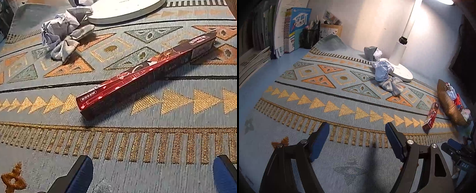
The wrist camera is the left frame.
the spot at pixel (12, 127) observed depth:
0.22 m
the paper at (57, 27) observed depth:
0.28 m
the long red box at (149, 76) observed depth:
0.18 m
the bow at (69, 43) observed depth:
0.27 m
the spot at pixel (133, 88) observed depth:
0.18 m
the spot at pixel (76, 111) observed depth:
0.20 m
